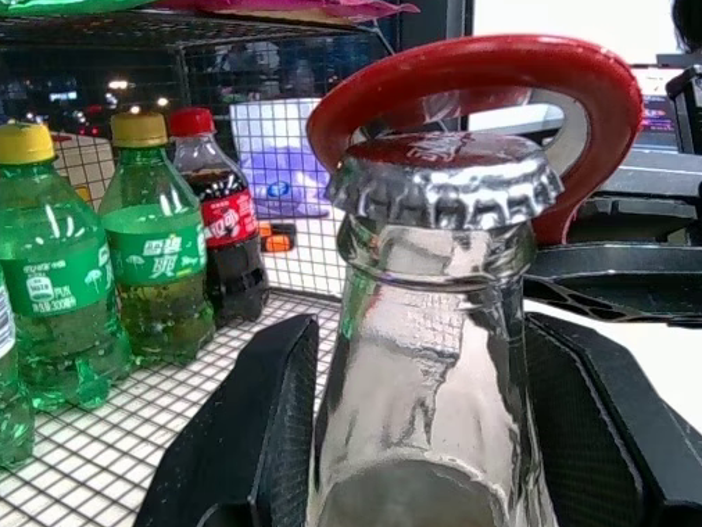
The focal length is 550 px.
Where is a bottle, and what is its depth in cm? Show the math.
Pixel: (45, 236)
Edge pixels: (6, 125), (95, 407)
Apparent size = √((95 − 6)² + (407 − 125)²) = 296 px
Real size ≈ 16.0 cm
Depth = focal length × real size ÷ apparent size = 550 × 16.0 ÷ 296 = 29.7 cm
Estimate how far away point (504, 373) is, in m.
0.085
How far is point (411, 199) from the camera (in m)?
0.072
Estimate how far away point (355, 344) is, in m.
0.089
